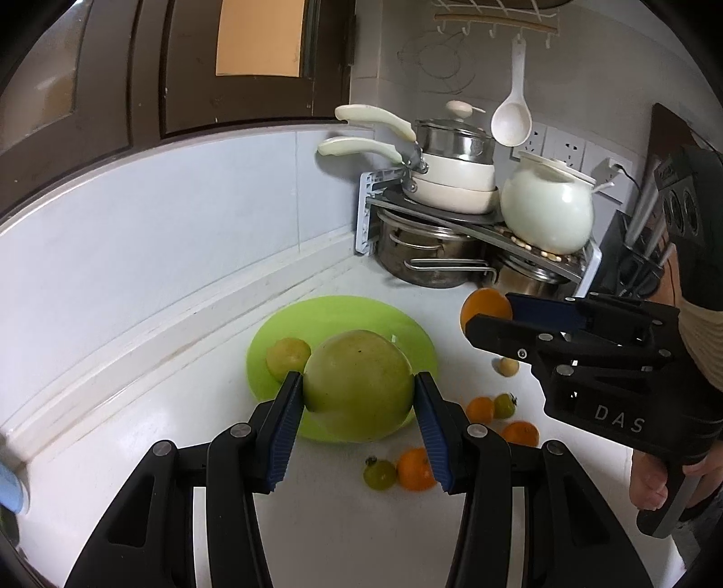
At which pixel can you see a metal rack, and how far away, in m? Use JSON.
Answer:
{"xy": [452, 222], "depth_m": 0.390}

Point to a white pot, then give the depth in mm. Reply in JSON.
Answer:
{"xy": [547, 213], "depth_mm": 292}

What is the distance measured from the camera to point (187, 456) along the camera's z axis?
0.063 metres

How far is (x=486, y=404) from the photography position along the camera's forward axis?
25.8 centimetres

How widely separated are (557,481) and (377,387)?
7.1 centimetres

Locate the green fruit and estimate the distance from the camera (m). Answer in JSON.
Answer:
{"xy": [358, 391], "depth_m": 0.098}

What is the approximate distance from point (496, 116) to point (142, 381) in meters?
0.660

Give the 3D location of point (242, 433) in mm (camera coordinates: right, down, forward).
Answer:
(-35, 39, 73)

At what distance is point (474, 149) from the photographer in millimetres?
357

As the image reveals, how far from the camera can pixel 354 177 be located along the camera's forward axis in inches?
18.69

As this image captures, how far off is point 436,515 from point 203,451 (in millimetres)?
219

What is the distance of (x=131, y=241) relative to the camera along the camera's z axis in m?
0.224

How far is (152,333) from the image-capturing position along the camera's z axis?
28.0 centimetres

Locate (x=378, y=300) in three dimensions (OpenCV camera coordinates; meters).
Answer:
(0.032, -0.010, 0.441)

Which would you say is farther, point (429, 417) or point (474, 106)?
point (474, 106)

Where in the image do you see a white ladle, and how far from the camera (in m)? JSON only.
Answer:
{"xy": [511, 122], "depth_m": 0.331}

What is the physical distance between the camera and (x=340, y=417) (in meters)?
0.099

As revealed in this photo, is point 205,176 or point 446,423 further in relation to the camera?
point 205,176

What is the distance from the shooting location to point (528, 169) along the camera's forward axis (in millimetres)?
297

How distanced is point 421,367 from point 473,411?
3.22 inches

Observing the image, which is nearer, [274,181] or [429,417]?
[429,417]

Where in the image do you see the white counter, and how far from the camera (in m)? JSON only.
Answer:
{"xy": [136, 434], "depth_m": 0.212}
